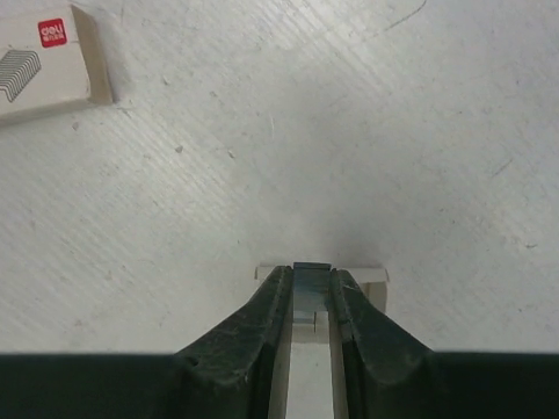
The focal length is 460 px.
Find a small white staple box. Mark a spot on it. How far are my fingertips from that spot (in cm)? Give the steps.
Where the fingertips would meet: pixel (311, 278), depth ≈ 14.9 cm
Small white staple box: pixel (27, 66), depth ≈ 14.8 cm
Ahead = object depth − fingertip depth = 14.8 − 14.9 = -0.1 cm
Right of the fingertips ≈ -9.3 cm
Down from the fingertips ≈ -6.9 cm
Distance = √(ahead² + right² + down²) = √((-0.1)² + (-9.3)² + (-6.9)²) = 11.6 cm
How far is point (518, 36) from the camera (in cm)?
16.4
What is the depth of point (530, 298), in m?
0.194
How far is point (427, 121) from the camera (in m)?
0.172
